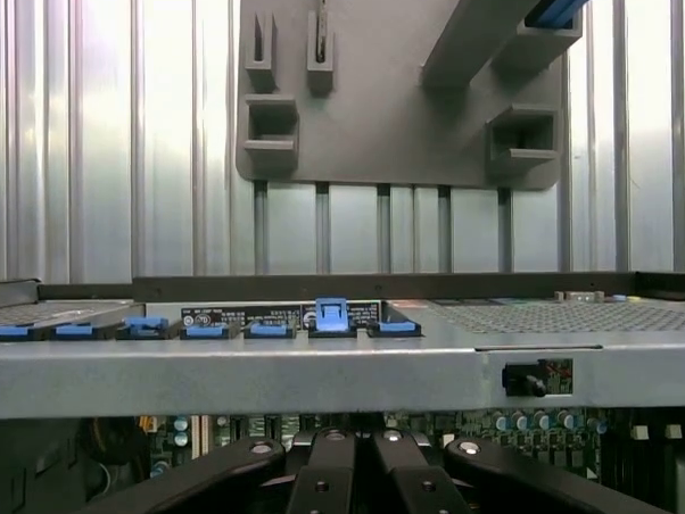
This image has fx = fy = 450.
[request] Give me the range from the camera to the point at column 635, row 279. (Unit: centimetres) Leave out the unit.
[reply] 28.2
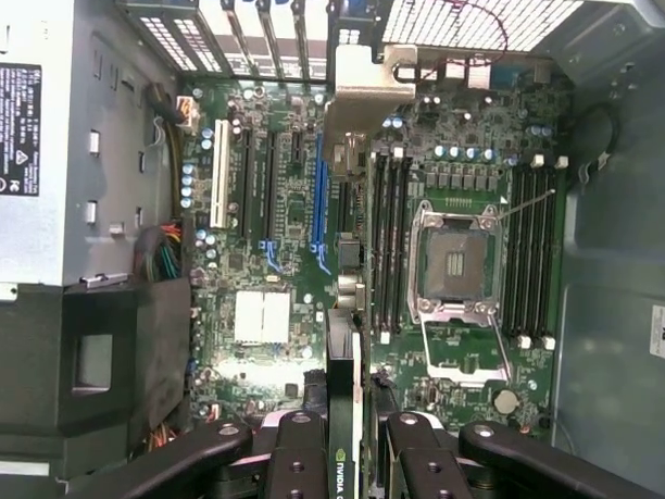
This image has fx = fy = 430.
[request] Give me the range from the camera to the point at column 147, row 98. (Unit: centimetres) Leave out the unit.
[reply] 29.2
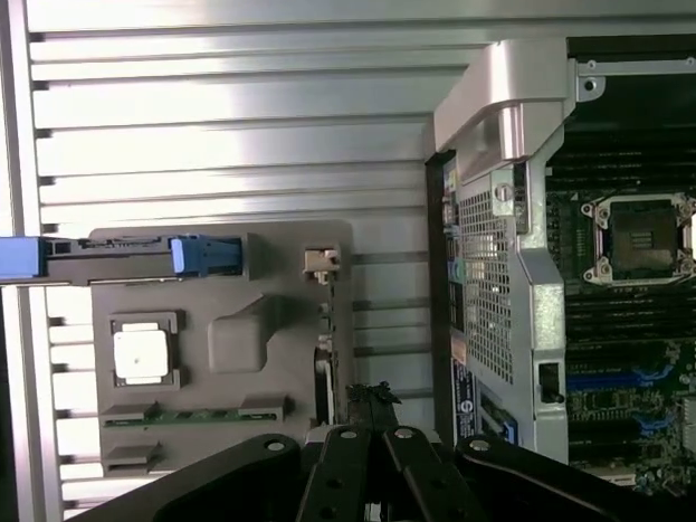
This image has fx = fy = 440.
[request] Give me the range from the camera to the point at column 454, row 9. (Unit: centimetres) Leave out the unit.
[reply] 37.3
